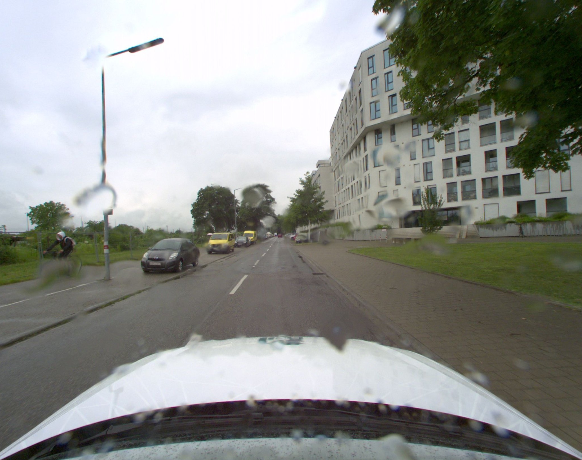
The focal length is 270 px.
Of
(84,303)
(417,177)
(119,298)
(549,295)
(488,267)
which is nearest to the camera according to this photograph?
(549,295)

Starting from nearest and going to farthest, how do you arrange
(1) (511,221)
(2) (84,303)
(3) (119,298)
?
1. (2) (84,303)
2. (3) (119,298)
3. (1) (511,221)

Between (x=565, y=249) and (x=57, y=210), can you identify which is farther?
(x=57, y=210)

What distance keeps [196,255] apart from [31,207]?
87.1 meters

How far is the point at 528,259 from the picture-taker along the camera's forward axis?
992 cm

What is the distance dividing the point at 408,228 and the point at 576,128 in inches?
1217

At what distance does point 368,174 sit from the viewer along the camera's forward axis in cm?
4063

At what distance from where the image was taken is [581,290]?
5.54 meters

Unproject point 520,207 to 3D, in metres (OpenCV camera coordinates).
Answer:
(25.14, -2.48, 31.40)

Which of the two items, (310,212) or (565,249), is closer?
(565,249)

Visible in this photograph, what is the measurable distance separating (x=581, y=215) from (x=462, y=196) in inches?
382

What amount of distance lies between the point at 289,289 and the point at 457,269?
5469mm

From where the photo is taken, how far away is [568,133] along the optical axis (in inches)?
217

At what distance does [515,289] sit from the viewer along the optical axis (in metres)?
5.87

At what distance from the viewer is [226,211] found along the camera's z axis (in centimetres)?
7645

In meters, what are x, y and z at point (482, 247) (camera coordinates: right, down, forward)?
(10.27, 0.94, 15.23)

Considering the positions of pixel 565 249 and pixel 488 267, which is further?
pixel 565 249

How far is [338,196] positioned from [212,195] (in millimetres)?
32960

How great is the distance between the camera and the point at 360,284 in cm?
762

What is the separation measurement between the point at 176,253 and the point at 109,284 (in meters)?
3.43

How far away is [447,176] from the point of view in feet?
111

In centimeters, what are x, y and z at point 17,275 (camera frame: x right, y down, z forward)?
(-1124, 186, 1065)

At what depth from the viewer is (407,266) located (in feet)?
33.4
